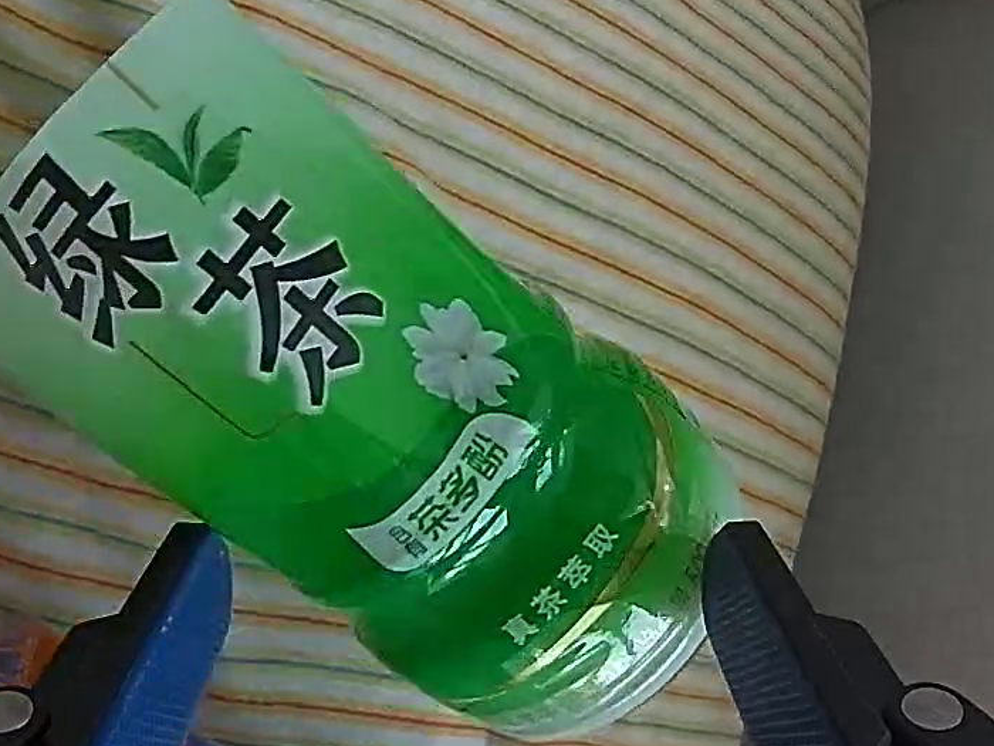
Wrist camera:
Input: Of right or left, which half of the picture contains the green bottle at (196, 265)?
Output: Left.
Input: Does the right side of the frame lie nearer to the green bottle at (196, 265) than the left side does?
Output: No.
